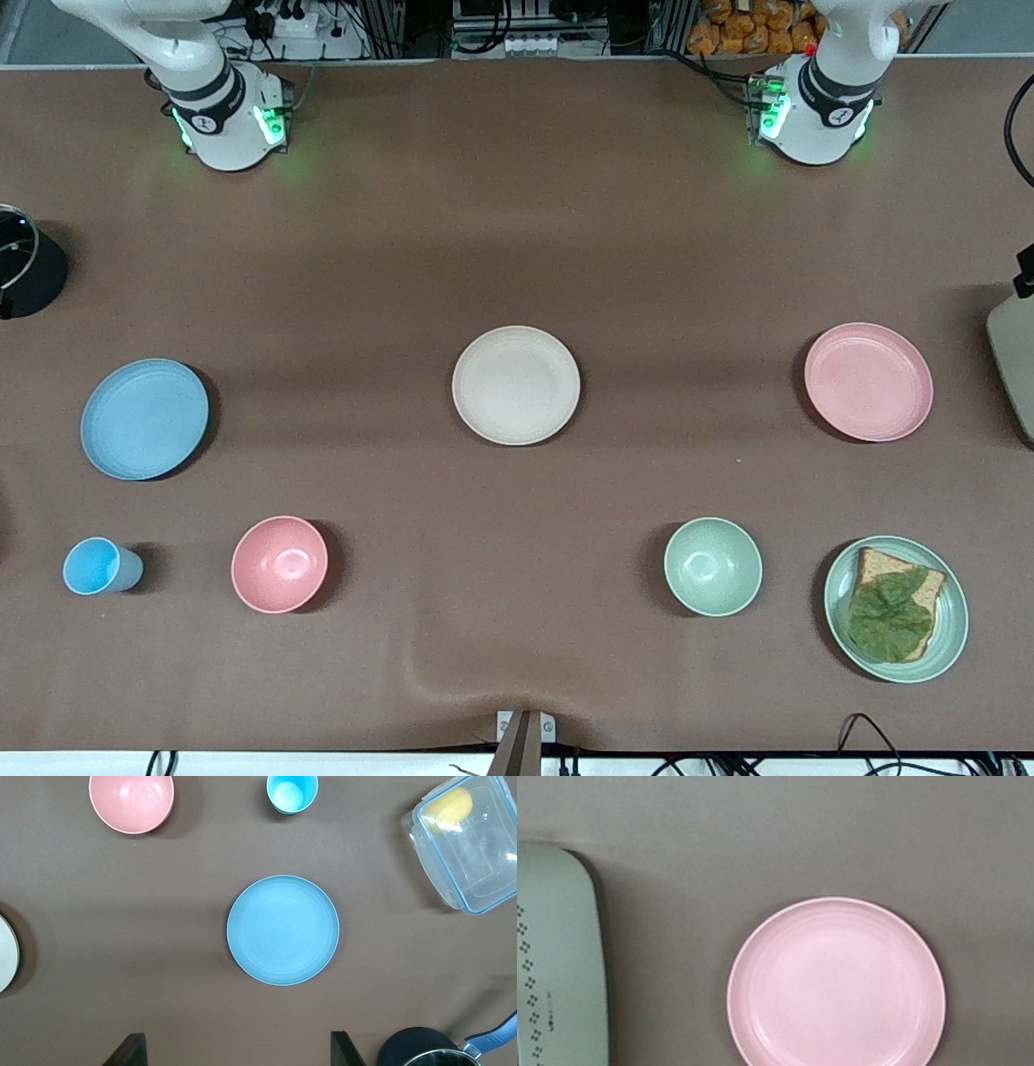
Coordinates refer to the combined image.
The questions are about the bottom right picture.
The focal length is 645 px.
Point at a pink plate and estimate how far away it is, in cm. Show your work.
Position in the image: (837, 1000)
Endpoints: (726, 1003), (945, 1003)
Size in the image = 945 - 726 = 219 px
Real size ≈ 20.3 cm
Depth = focal length × real size / size in the image = 645 × 20.3 / 219 = 59.8 cm
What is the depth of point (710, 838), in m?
0.59
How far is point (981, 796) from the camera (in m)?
0.57
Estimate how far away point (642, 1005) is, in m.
0.62
